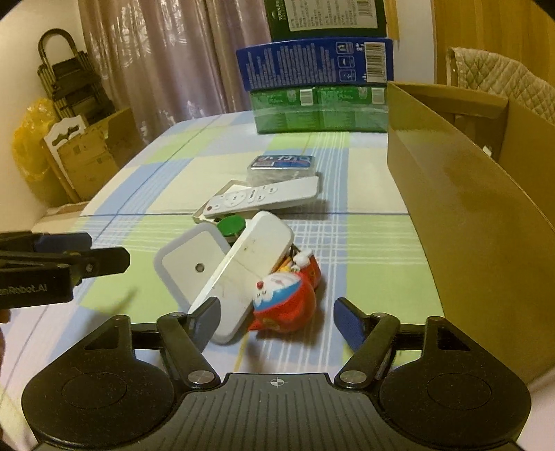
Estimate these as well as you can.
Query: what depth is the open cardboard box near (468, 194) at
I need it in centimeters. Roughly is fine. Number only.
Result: 13
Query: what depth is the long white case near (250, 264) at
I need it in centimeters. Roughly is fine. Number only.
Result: 20
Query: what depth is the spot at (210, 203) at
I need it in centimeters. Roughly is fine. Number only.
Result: 33
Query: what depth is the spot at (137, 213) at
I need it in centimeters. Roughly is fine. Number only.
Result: 36
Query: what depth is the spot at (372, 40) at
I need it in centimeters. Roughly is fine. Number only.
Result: 31
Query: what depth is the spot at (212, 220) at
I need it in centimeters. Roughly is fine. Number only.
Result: 31
